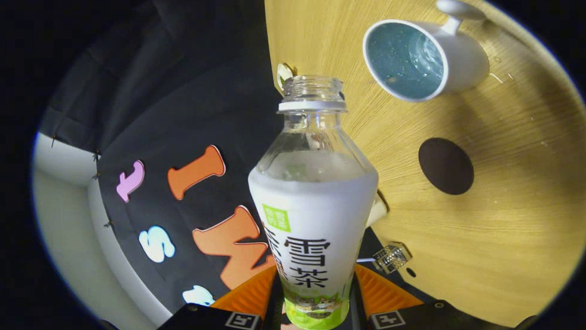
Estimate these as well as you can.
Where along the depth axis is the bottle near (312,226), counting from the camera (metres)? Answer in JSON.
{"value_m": 0.07}
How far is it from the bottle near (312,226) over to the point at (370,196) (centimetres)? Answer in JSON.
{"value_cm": 3}
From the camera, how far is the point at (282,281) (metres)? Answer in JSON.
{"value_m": 0.10}
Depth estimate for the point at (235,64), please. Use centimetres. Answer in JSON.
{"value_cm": 93}
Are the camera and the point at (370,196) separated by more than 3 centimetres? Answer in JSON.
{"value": true}
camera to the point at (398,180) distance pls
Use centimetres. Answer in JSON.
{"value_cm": 36}
